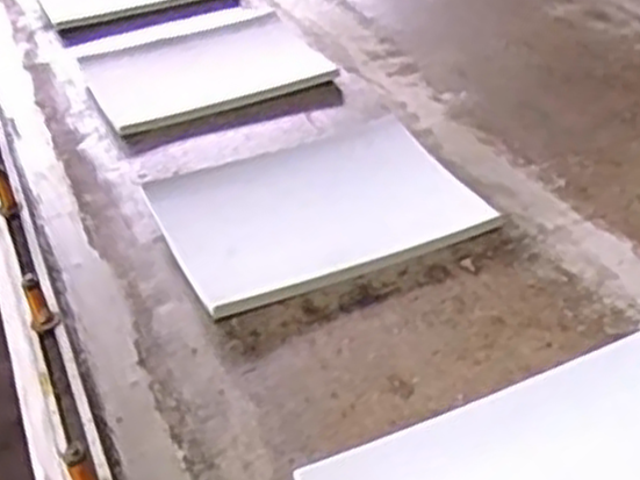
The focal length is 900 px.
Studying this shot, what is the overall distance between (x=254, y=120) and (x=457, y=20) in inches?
15.08

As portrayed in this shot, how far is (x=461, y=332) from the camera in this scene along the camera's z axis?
2.291ft

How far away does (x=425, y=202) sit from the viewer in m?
0.84

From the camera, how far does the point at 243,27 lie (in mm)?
1265

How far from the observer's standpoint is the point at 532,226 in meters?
0.81

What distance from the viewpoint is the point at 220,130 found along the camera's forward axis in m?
1.01

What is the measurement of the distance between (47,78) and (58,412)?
0.69 metres

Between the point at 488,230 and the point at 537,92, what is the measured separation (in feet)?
1.00

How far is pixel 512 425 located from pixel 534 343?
109mm

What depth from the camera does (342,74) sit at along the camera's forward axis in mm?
1104

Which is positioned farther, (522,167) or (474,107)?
(474,107)

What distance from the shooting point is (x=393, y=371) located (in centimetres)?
67.0

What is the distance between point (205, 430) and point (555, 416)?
0.25 m

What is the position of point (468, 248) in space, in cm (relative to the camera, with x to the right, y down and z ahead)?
(13.2, 0.7, 79.0)

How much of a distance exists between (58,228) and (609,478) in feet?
1.88

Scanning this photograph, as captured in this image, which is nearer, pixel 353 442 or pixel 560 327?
pixel 353 442

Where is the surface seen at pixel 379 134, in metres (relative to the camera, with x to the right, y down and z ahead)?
(0.063, -0.111, 0.943)

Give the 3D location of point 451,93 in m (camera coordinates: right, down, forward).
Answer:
(0.155, -0.172, 1.048)

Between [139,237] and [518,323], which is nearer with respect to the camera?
[518,323]

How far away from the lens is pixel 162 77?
1.16 metres

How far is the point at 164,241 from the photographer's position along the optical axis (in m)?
0.86

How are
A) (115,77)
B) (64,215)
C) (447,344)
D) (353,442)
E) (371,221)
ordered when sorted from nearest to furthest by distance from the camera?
(353,442) → (447,344) → (371,221) → (64,215) → (115,77)

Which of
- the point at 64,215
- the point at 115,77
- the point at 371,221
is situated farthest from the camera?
the point at 115,77
